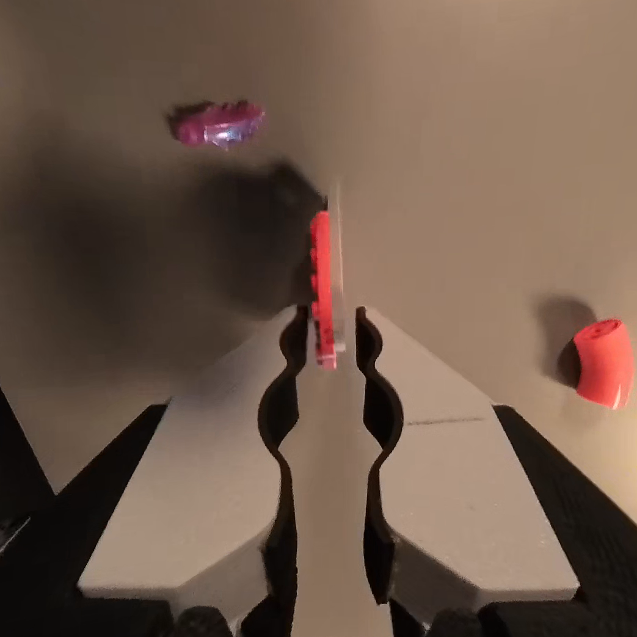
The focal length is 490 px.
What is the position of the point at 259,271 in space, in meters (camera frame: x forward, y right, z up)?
(0.169, -0.020, 0.014)

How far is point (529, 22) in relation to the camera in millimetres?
154

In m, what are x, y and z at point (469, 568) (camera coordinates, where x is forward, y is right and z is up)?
(0.063, 0.020, -0.034)

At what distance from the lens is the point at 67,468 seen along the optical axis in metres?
0.18

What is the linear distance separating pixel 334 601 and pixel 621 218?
173mm

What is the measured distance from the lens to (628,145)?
0.515 ft

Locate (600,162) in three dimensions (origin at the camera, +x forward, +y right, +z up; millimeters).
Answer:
(158, 90, 48)

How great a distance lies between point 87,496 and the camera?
7.6 centimetres

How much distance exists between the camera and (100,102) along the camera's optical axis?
0.17 metres

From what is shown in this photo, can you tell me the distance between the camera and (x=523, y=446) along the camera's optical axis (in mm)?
83

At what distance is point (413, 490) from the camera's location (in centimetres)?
7.5

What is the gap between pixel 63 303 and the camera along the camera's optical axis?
174mm

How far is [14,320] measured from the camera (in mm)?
176
